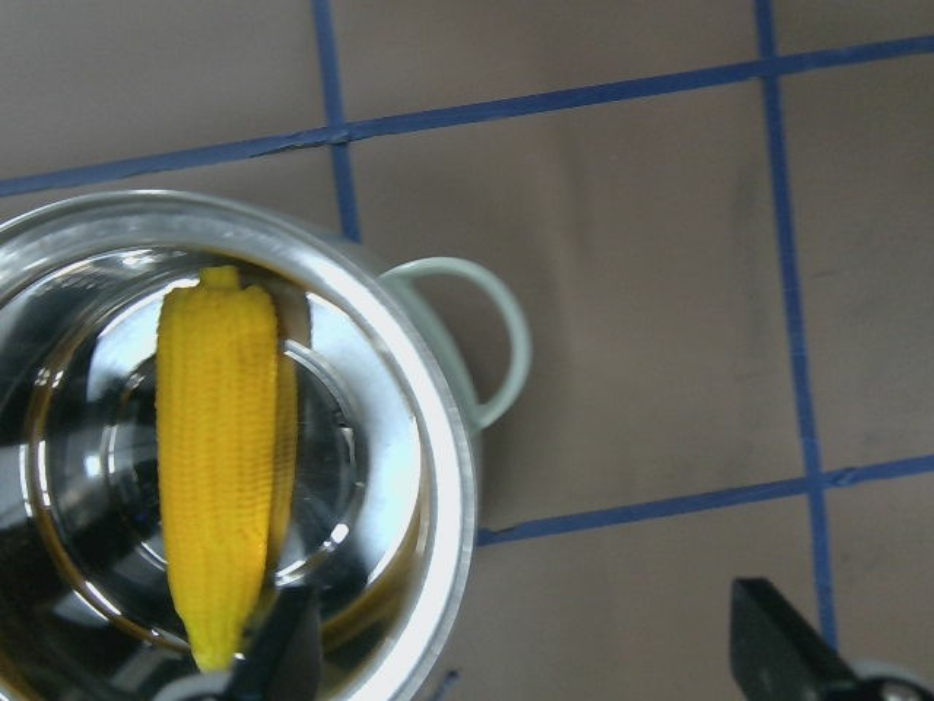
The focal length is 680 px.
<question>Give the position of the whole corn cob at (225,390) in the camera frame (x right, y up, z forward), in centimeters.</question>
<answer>(-10.4, -1.6, 29.1)</answer>
